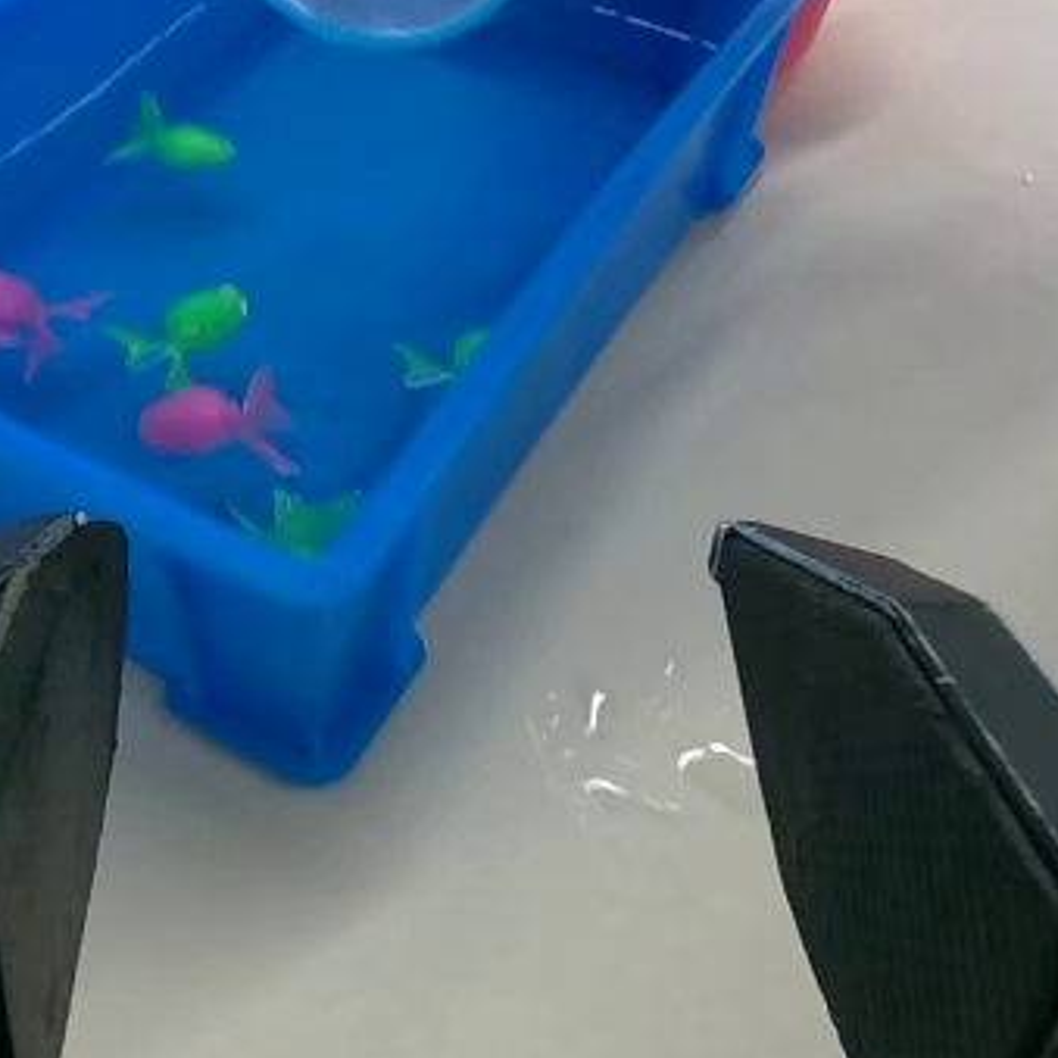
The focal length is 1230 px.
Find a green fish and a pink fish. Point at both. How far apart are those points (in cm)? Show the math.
Green fish: at (207, 319), depth ≈ 33.0 cm
Pink fish: at (198, 419), depth ≈ 30.7 cm
Offset across the image ≈ 2.8 cm
Depth offset = 33.0 − 30.7 = 2.3 cm
Total distance = √(offset across the image² + depth offset²) = √(2.8² + 2.3²) = 3.6 cm
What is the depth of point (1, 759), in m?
0.063
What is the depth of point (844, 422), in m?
0.354
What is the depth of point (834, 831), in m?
0.078
